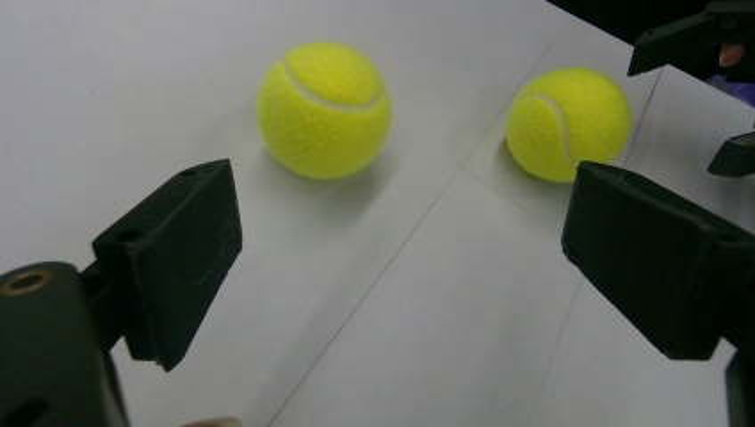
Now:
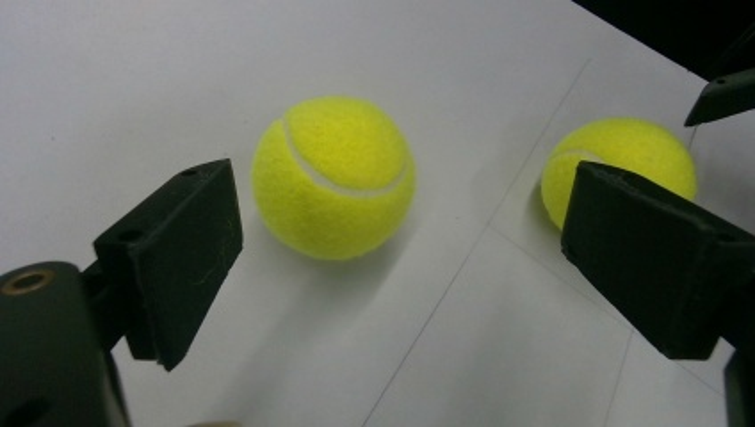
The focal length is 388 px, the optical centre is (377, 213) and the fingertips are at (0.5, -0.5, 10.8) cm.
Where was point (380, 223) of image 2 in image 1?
[360, 135]
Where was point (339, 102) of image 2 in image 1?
[327, 43]
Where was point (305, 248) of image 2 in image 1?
[299, 163]
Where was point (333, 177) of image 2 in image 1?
[321, 93]
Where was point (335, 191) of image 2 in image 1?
[323, 105]
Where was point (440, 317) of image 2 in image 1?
[419, 235]
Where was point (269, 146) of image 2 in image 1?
[271, 77]
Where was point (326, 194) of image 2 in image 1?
[316, 107]
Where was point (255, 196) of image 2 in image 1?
[259, 120]
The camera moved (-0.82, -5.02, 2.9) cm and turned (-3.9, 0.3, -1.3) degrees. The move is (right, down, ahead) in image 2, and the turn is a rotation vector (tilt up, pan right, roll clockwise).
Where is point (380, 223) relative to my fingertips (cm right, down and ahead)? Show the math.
Same point in image 1: (360, 135)
Lens distortion: small
Without the rotation = (360, 135) rotated by (3.9, -0.3, 1.3) degrees = (360, 107)
Parallax in y = 107 - 223 = -116 px
Pixels from centre = 107 - 213 = -106 px
Depth = (focal length × move down - pixels from centre × move ahead) / parallax = (388 × (-5.02) - (-106) × 2.9) / (-116) = (-1947.76 - (-307.4)) / (-116) = -1640.36 / (-116) = 14.1 cm
Right of the camera = (x - centre x) × depth / focal length = (380 - 377) × 14.1 / 388 = 0.1 cm
Down from the camera = (y - centre y) × depth / focal length = (223 - 213) × 14.1 / 388 = 0.4 cm
From the fingertips = (right, down, depth) - fingertips = (0.1, 0.4, 14.1) - (0.5, -0.5, 10.8) = (-0.4, 0.9, 3.3) cm
Between the fingers? no
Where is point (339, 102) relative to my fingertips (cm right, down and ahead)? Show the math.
Same point in image 1: (327, 43)
Lens distortion: small
Without the rotation = (327, 43) rotated by (3.9, -0.3, 1.3) degrees = (328, 9)
Parallax in y = 9 - 102 = -93 px
Pixels from centre = 9 - 213 = -204 px
Depth = (focal length × move down - pixels from centre × move ahead) / parallax = (388 × (-5.02) - (-204) × 2.9) / (-93) = (-1947.76 - (-591.6)) / (-93) = -1356.16 / (-93) = 14.6 cm
Right of the camera = (x - centre x) × depth / focal length = (339 - 377) × 14.6 / 388 = -1.4 cm
Down from the camera = (y - centre y) × depth / focal length = (102 - 213) × 14.6 / 388 = -4.2 cm
From the fingertips = (right, down, depth) - fingertips = (-1.4, -4.2, 14.6) - (0.5, -0.5, 10.8) = (-1.9, -3.7, 3.8) cm
Between the fingers? no
